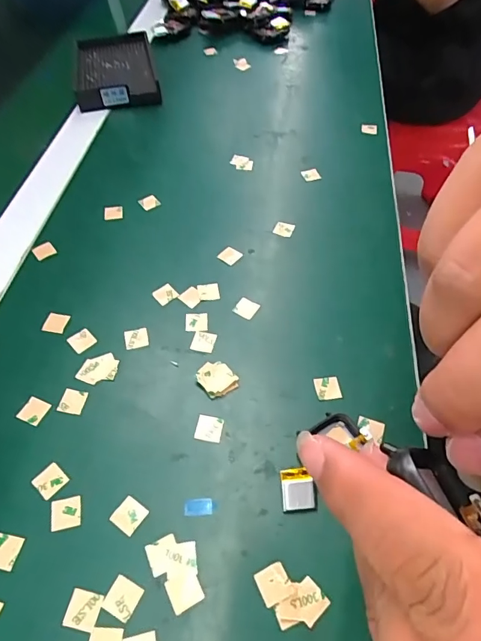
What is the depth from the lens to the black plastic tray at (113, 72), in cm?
51.3
